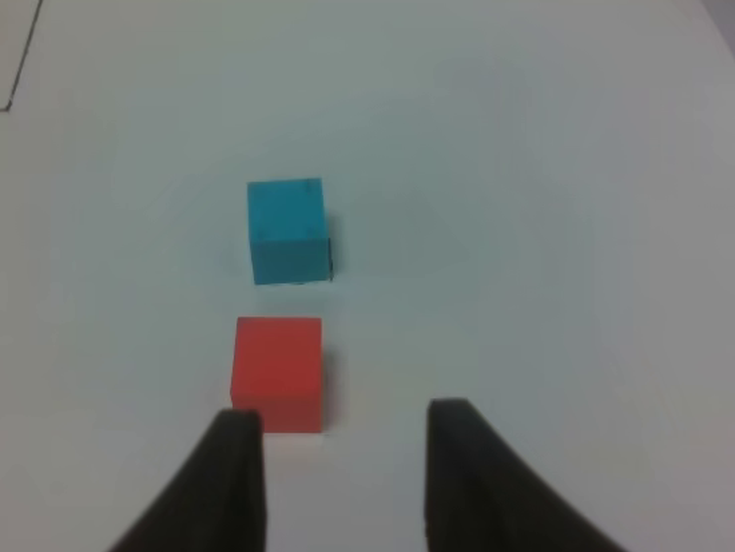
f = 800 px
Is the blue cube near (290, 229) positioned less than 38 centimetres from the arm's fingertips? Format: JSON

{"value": true}

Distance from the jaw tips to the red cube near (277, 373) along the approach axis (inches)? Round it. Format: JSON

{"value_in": 9}

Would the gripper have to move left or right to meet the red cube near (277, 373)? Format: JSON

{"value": "left"}

